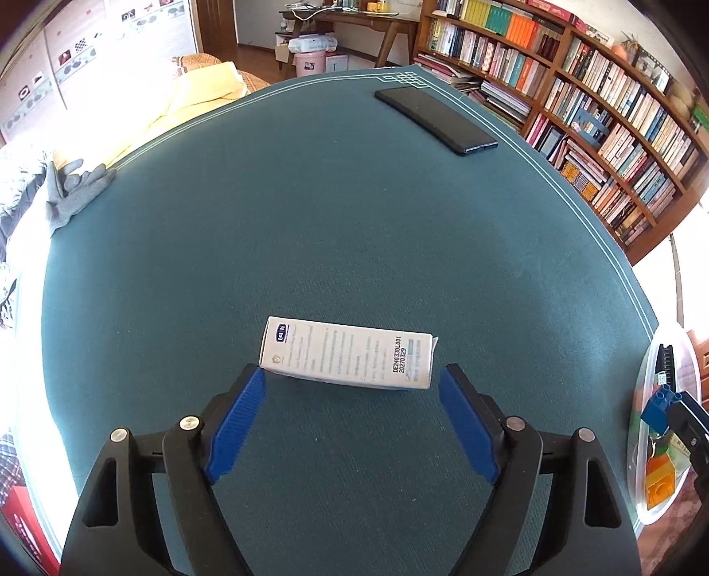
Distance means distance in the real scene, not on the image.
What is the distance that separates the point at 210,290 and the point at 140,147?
322mm

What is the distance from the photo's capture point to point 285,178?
0.720 feet

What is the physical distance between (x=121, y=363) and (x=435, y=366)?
0.737 feet

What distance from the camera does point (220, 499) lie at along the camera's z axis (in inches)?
4.57

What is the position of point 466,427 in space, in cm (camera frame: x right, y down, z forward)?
(4.1, 4.6, 8.2)

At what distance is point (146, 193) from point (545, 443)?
1.192 feet

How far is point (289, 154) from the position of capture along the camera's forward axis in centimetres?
23.5

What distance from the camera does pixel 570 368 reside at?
0.151m

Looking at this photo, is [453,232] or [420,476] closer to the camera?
[420,476]

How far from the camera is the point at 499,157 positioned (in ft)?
0.832

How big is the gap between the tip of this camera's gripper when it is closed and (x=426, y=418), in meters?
0.057

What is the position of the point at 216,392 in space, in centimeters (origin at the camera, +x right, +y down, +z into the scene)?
(-8.2, 5.9, 14.5)

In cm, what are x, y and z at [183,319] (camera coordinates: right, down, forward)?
(-11.6, 1.6, 16.4)

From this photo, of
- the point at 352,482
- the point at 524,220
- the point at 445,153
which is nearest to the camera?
the point at 352,482

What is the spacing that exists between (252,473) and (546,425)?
190mm

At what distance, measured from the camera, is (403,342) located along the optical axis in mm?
115

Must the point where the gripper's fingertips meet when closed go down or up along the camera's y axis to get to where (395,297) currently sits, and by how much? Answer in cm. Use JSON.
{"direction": "up", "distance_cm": 3.4}

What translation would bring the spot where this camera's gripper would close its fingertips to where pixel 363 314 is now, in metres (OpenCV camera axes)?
(0.008, -0.024, 0.037)

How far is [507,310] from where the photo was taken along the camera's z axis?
6.71 inches

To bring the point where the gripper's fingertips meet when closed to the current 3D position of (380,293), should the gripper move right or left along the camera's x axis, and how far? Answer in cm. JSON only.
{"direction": "right", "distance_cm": 2.0}

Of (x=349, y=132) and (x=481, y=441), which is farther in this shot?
(x=349, y=132)

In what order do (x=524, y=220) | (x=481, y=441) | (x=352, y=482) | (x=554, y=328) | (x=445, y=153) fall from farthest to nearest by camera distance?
(x=445, y=153) → (x=524, y=220) → (x=554, y=328) → (x=352, y=482) → (x=481, y=441)

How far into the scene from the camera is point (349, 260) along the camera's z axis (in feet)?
0.603

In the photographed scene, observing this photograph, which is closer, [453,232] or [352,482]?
[352,482]

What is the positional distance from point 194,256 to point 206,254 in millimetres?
12

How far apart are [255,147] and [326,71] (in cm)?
235.3

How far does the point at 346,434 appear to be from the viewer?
13.8cm
